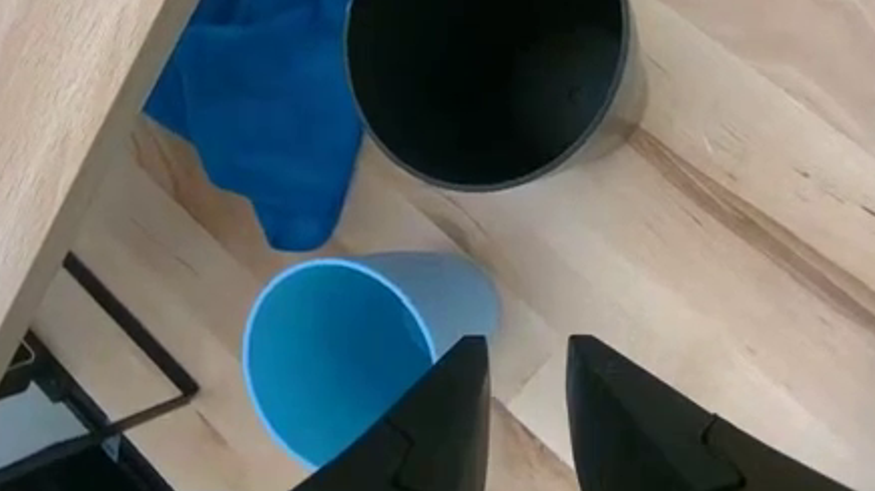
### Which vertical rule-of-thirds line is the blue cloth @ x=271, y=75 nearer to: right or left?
Left.

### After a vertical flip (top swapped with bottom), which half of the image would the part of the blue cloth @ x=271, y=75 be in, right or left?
Left.

